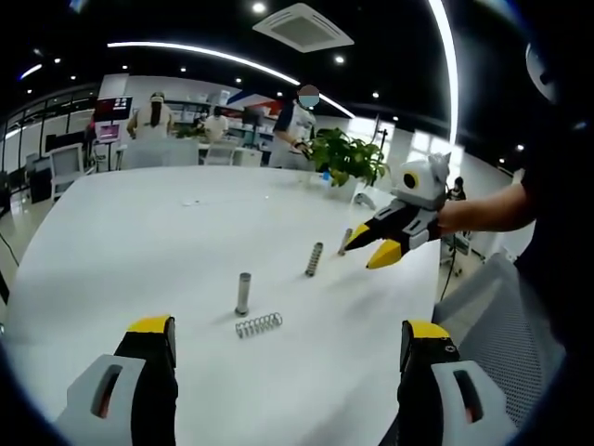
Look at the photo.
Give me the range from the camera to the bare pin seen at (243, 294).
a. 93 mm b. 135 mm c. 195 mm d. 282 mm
c.

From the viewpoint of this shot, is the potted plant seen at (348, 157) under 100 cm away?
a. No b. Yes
b.

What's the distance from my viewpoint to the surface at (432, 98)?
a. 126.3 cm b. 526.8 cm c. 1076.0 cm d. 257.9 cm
d.

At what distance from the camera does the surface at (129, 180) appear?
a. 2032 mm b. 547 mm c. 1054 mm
b.

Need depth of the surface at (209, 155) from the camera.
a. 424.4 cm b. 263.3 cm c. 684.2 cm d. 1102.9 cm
b.

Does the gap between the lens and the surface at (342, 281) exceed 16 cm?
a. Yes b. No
a.

